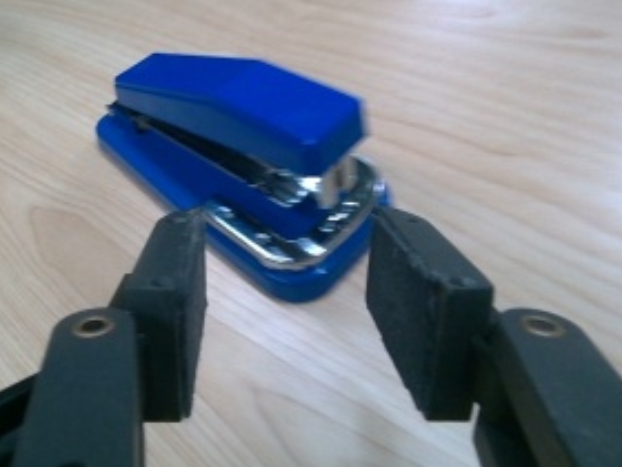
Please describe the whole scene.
A blue stapler with shiny metal parts rests on a light wood-grain surface. Two dark gripper fingers extend from the bottom of the view, one on each side of the stapler's front end.
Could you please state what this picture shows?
The picture shows a blue stapler on a pale wood-grain surface, with the two dark fingers of a gripper in the foreground.
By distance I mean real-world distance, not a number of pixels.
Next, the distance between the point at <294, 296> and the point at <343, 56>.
5.5 inches
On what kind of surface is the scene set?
A light wood-grain surface.
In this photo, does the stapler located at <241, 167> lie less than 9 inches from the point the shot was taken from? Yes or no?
yes
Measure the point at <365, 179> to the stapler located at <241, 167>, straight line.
1.7 inches
